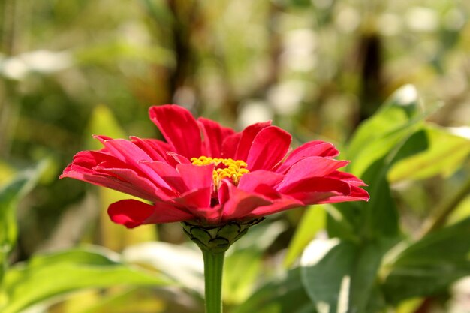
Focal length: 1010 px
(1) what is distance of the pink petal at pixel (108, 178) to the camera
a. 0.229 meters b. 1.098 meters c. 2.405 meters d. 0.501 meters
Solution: a
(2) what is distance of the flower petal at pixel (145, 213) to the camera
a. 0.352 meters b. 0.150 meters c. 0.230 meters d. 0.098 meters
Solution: c
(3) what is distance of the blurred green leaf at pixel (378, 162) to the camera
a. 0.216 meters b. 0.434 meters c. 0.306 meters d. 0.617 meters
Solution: c
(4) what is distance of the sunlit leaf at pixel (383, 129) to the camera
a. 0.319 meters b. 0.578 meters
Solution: a
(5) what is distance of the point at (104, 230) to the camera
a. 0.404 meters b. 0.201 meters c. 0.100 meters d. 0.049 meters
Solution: a
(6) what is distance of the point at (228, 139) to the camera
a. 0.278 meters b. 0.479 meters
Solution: a
